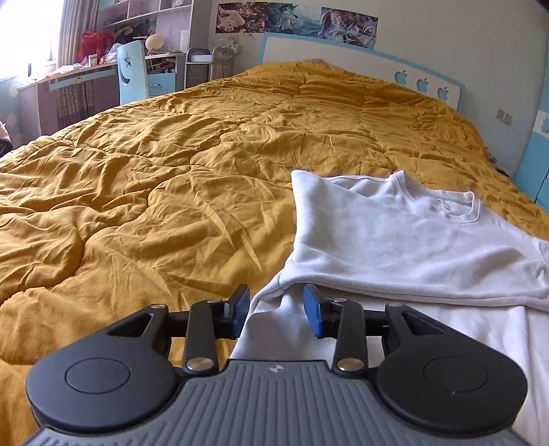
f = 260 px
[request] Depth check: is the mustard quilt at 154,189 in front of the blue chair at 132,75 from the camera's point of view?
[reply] yes
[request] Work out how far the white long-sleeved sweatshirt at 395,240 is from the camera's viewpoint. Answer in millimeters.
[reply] Roughly 265 mm.
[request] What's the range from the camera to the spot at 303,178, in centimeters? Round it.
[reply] Roughly 34 cm from the viewpoint.
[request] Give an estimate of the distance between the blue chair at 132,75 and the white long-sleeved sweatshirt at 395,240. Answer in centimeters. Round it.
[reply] Around 127 cm.
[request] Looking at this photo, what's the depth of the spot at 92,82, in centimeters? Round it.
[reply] 170 cm from the camera.
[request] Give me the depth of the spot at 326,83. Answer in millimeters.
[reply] About 1265 mm from the camera.
